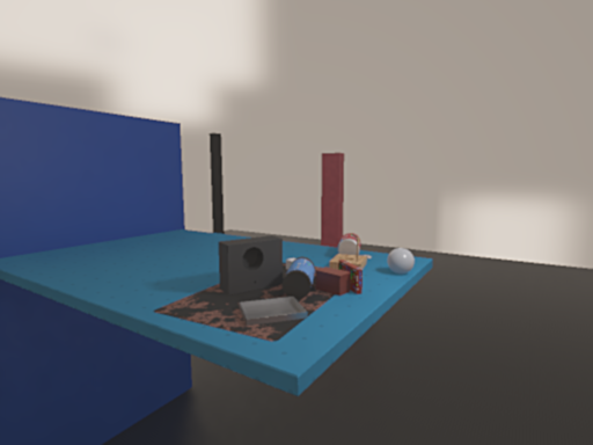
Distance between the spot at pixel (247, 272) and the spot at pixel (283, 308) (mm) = 142 millimeters
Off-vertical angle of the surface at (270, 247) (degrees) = 1°
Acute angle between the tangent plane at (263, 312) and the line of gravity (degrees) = 85°
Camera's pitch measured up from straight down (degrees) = 82°
